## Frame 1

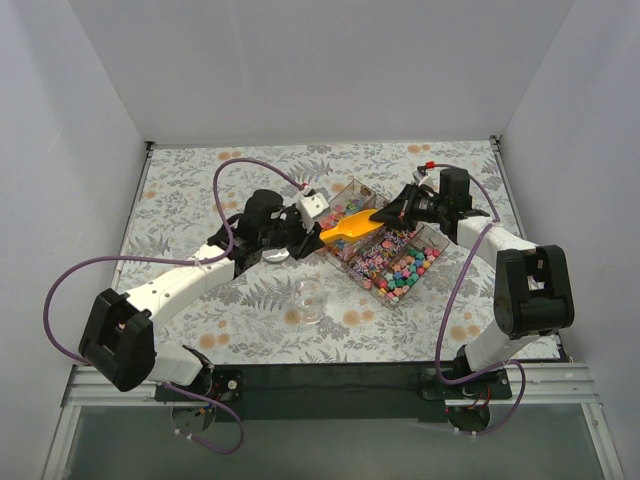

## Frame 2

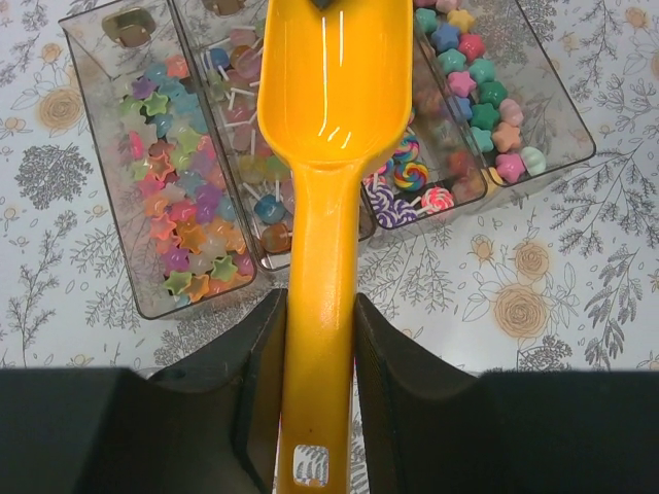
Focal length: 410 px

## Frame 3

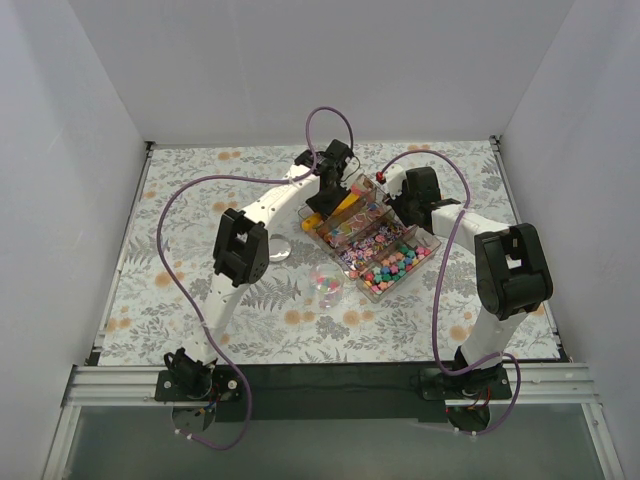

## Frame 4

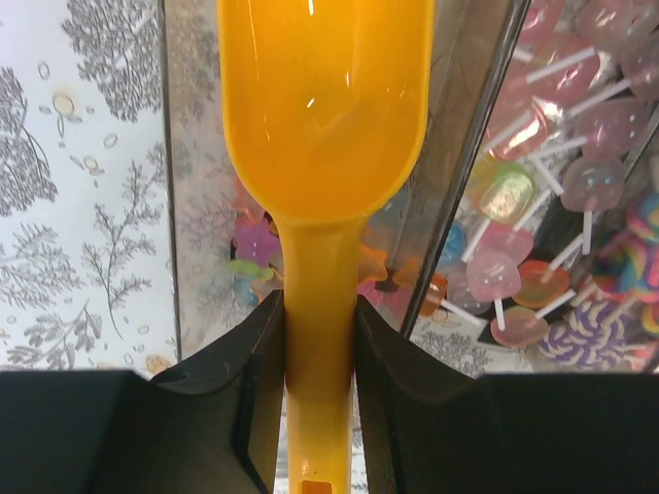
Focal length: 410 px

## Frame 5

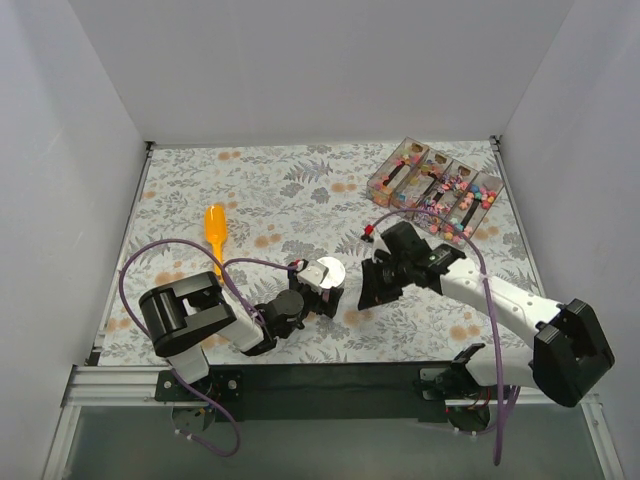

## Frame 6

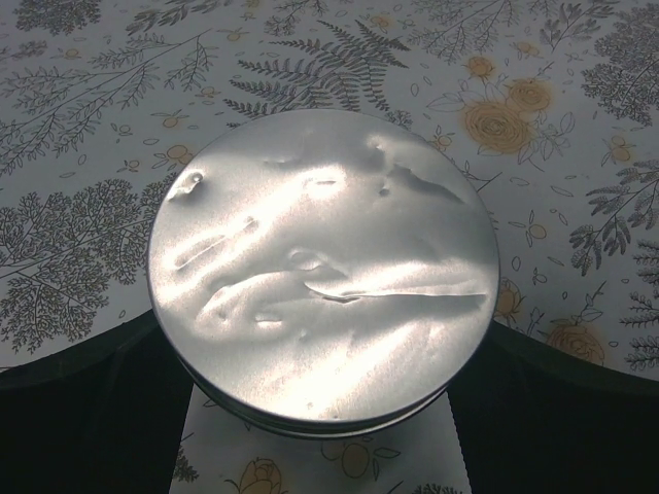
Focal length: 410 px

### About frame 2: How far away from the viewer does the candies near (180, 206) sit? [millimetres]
approx. 312 millimeters

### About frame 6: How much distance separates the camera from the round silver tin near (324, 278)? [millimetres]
approx. 89 millimeters

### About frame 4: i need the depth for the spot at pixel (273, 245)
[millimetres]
approx. 180 millimeters

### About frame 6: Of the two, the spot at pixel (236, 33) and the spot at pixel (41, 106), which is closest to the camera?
the spot at pixel (41, 106)

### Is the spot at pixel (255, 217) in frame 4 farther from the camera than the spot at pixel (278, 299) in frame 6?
yep

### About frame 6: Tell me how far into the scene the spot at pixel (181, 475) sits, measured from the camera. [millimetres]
approx. 156 millimeters

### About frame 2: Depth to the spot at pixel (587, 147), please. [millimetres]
approx. 272 millimeters

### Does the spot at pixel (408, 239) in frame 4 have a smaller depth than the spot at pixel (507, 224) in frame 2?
yep

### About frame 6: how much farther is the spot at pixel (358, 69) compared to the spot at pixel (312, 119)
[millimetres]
approx. 160 millimeters

